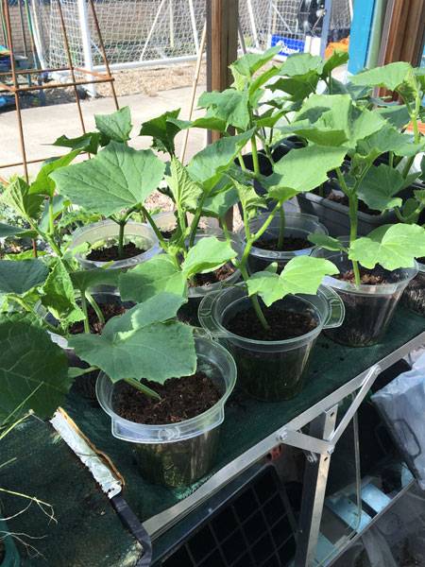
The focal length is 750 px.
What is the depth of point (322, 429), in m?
0.858
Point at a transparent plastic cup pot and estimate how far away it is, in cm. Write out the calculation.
Location: (181, 438)
Edge pixels: (142, 473), (232, 358)
Span in the image = sqrt((232 - 142)^2 + (473 - 358)^2) = 146 px
Actual span: about 13.6 cm
Distance = focal length * actual span / span in the image = 750 * 13.6 / 146 = 69.9 cm
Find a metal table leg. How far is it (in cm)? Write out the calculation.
Location: (314, 490)
Edge pixels: (302, 566), (329, 409)
Span in the image = sqrt((329 - 302)^2 + (566 - 409)^2) = 159 px
Actual span: about 19.6 cm
Distance = focal length * actual span / span in the image = 750 * 19.6 / 159 = 92.5 cm
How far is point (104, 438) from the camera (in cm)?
75.5
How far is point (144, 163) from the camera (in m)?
0.744
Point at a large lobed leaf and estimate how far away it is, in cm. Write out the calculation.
Location: (143, 343)
Edge pixels: (76, 353), (192, 335)
Span in the image = sqrt((192 - 76)^2 + (353 - 335)^2) = 117 px
Actual span: about 9.7 cm
Distance = focal length * actual span / span in the image = 750 * 9.7 / 117 = 62.2 cm
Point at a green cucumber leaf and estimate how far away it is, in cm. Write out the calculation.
Location: (111, 179)
Edge pixels: (59, 190), (164, 167)
Span in the image = sqrt((164 - 59)^2 + (190 - 167)^2) = 107 px
Actual span: about 10.5 cm
Distance = focal length * actual span / span in the image = 750 * 10.5 / 107 = 73.6 cm
